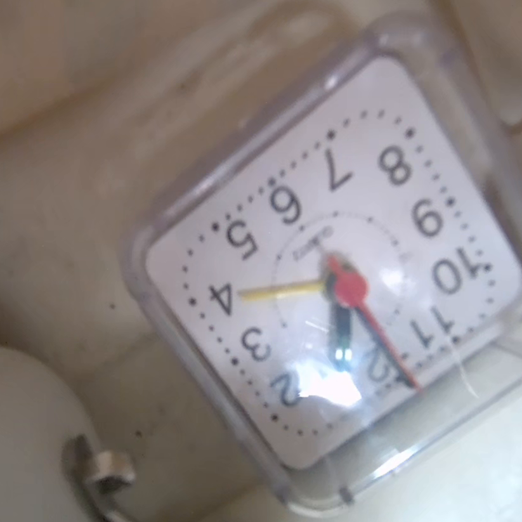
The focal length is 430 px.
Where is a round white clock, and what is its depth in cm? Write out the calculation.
Location: (350, 273)
Edges: (258, 118), (461, 422)
Apparent span = √((461 - 258)² + (422 - 118)²) = 366 px
True span ≈ 7.4 cm
Depth = focal length · true span / apparent span = 430 · 7.4 / 366 = 8.7 cm
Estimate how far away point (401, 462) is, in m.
0.095
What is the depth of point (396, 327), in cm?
9.0
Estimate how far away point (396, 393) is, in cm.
9.3
